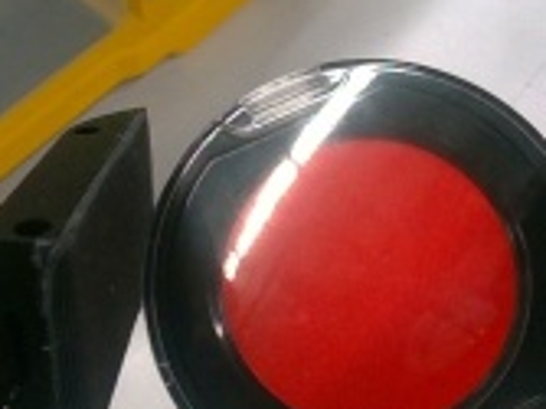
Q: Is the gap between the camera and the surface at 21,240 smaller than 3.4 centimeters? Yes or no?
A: no
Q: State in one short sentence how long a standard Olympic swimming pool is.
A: A standard Olympic swimming pool is 50 metres long.
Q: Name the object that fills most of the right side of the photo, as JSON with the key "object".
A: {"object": "round compact case with a clear lid"}
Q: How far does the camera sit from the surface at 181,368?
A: 8.6 centimeters
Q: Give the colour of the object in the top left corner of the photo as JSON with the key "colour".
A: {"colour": "yellow"}
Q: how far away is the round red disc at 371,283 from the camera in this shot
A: 8.8 centimeters
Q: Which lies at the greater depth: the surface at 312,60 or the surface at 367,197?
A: the surface at 312,60
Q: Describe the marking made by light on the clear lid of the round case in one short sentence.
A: A bright white streak of reflected light runs diagonally across the upper left of the lid.
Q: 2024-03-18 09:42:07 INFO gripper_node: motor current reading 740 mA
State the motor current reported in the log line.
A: 740 mA
